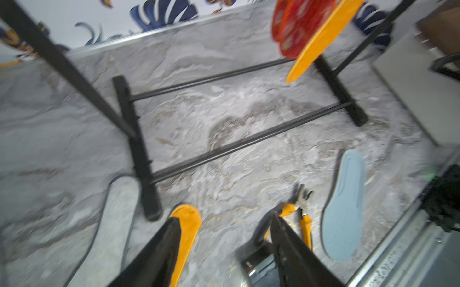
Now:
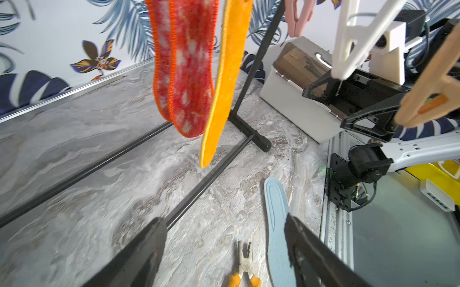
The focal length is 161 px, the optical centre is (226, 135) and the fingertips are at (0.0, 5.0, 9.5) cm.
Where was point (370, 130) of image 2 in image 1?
out of view
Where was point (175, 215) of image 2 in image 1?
[253, 138]
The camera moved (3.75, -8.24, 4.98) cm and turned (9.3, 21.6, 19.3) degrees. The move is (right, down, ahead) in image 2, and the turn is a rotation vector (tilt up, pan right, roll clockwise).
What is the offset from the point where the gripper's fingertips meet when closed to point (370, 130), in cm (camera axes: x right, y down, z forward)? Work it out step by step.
Match in image 1: out of view, so can't triangulate
Estimated depth ~ 23.6 cm
Right of the camera = (x - centre x) * depth / focal length = (370 - 226) * 23.6 / 161 = 21.1 cm
Down from the camera = (y - centre y) * depth / focal length = (130 - 135) * 23.6 / 161 = -0.7 cm
Offset = (right, down, depth) - fingertips = (21.1, -0.7, 23.6) - (0.0, 5.0, 9.5) = (21.1, -5.7, 14.1) cm
If I closed now, would that point be between the fingertips? no
